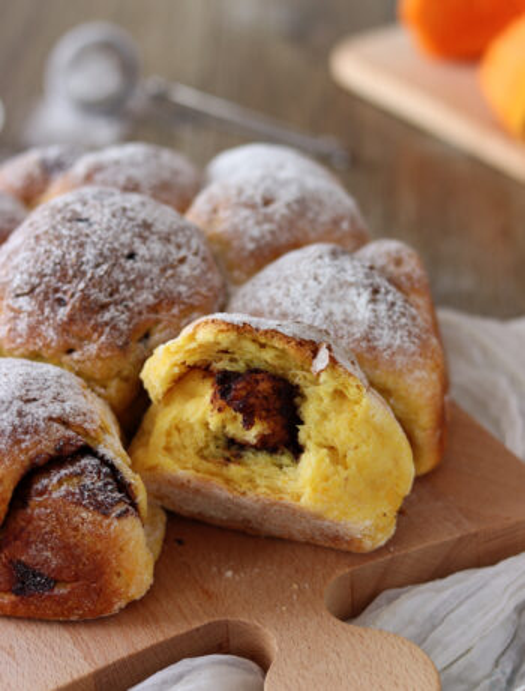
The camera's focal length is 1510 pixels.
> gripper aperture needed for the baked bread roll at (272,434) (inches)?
3.1
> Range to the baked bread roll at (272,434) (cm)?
41.9
